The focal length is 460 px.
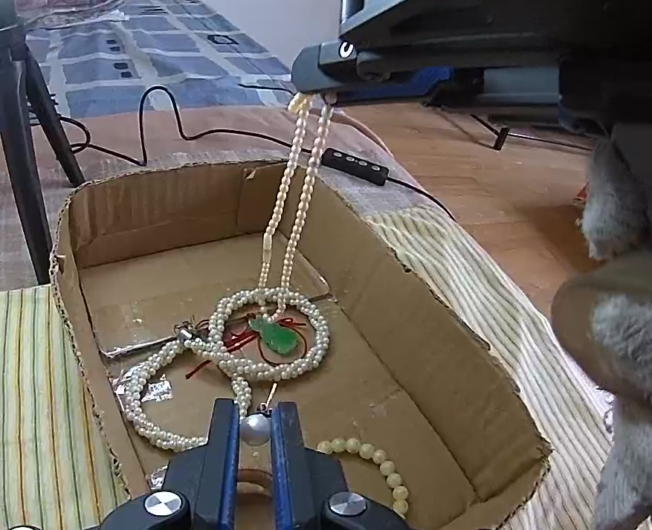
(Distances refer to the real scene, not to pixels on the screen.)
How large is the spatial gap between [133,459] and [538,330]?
314mm

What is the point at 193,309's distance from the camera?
26.6 centimetres

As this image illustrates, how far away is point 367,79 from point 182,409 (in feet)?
0.59

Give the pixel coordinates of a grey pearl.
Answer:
(256, 429)

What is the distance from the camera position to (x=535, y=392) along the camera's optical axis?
29.7 centimetres

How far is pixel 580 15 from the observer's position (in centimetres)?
6.2

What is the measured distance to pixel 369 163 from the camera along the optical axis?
468 mm

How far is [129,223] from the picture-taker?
0.28 m

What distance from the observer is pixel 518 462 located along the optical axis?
0.643 feet

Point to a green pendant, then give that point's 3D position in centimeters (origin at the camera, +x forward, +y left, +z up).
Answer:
(278,336), at (26.7, 2.8, -4.2)

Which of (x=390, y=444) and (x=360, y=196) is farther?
(x=360, y=196)

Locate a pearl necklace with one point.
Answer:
[300,201]

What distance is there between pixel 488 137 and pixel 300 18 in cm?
88.3

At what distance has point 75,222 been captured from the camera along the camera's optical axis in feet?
0.82

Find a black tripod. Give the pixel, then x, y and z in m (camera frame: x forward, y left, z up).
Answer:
[4,126], at (0.219, 0.191, 0.090)

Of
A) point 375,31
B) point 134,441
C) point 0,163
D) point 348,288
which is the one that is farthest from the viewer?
point 0,163

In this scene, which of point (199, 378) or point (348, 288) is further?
point (348, 288)

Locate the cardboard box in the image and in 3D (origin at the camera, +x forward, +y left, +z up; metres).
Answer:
[442,312], at (0.241, -0.063, -0.025)

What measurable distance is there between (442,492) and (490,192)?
1269 mm

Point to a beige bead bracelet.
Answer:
(379, 461)

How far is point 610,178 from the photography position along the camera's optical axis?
8.0 centimetres

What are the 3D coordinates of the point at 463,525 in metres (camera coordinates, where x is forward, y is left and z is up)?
(0.184, -0.070, -0.119)

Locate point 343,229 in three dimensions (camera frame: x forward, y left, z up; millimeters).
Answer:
(294, -12, 23)
